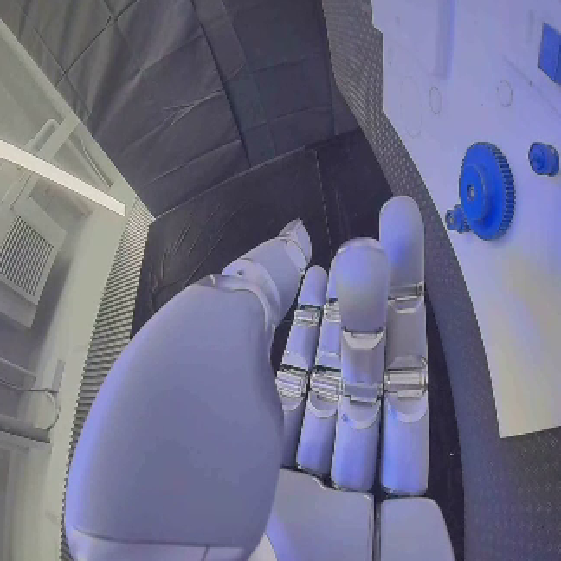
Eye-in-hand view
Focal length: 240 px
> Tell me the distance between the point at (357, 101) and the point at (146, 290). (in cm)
Around 113.9 cm
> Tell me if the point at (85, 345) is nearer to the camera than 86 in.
Yes
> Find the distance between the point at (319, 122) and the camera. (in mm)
Around 1175 mm
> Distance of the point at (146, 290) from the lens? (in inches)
Around 43.5 in
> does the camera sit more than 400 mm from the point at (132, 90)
Yes
